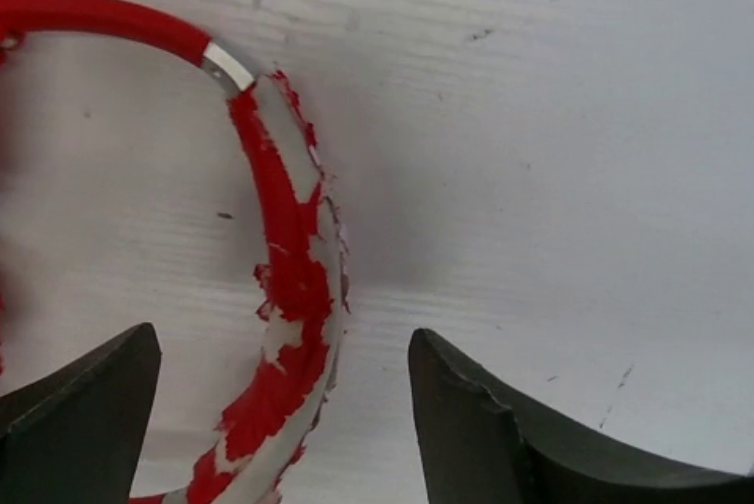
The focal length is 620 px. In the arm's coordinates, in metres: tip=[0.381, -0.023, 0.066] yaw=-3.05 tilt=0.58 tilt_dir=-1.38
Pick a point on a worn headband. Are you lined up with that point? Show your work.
Worn headband: at (297, 280)
Going straight down, the gripper lands at: (289, 312)
Error right in the picture ≈ 0.003 m
Error up in the picture ≈ 0.010 m
Picture right, in the arm's axes = (cos(yaw), sin(yaw)) = (cos(-3.05), sin(-3.05)) = (-0.996, -0.091)
Picture up, in the arm's axes = (-sin(yaw), cos(yaw)) = (0.091, -0.996)
Move = error right × picture right + error up × picture up = 0.003 × (-0.996, -0.091) + 0.010 × (0.091, -0.996) = (-0.002, -0.010) m
Goal = tip + move = (0.381, -0.023) + (-0.002, -0.010) = (0.379, -0.033) m
Distance to move = √((-0.002)² + (-0.010)²) = 0.010 m
Lined up (within 0.02 m)? 0.010 < 0.02, so yes
